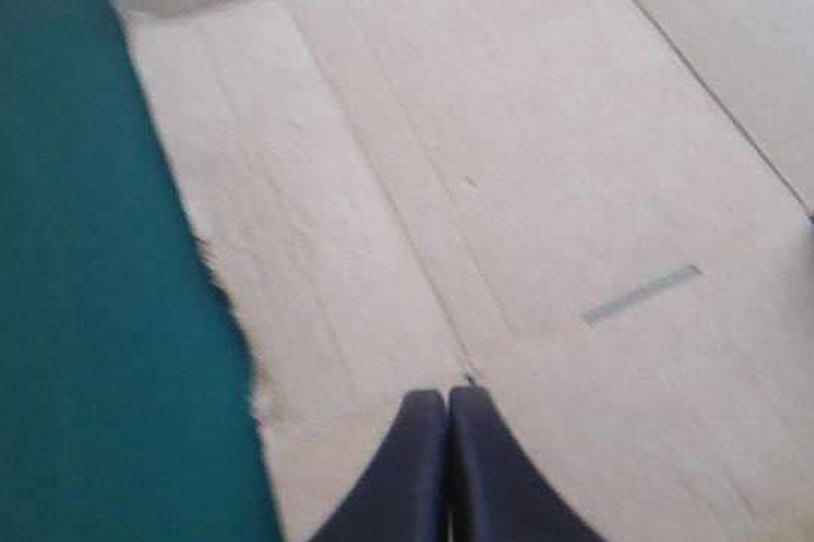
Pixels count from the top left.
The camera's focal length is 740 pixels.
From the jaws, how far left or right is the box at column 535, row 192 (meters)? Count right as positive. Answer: 0.05
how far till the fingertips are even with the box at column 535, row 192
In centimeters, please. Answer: 26
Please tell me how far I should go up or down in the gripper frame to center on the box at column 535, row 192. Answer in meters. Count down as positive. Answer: 0.04
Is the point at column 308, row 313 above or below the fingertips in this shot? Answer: above
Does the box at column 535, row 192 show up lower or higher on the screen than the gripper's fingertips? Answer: higher
